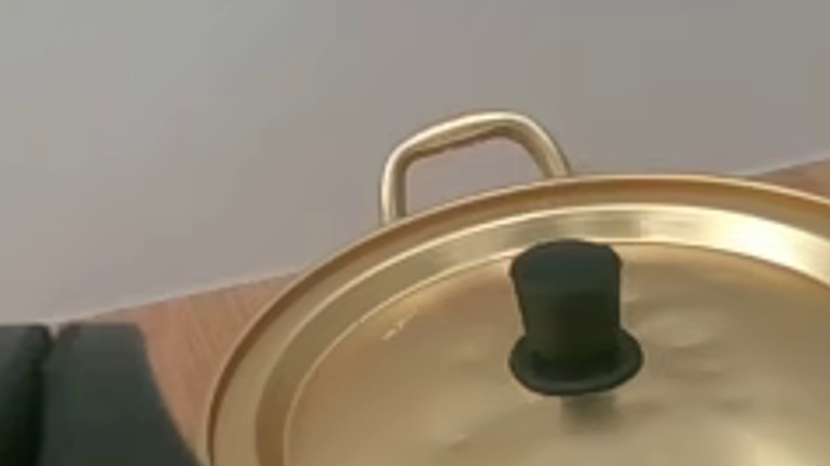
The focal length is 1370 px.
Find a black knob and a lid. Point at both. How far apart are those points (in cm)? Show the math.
Black knob: pixel (579, 352), depth ≈ 29.2 cm
Lid: pixel (569, 422), depth ≈ 27.9 cm
Gap in the image plane ≈ 1.3 cm
Depth gap = 29.2 - 27.9 = 1.3 cm
Distance = √(gap in the image plane² + depth gap²) = √(1.3² + 1.3²) = 1.8 cm
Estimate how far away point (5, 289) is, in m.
0.517
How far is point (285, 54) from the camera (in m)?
0.487
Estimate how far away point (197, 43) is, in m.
0.484
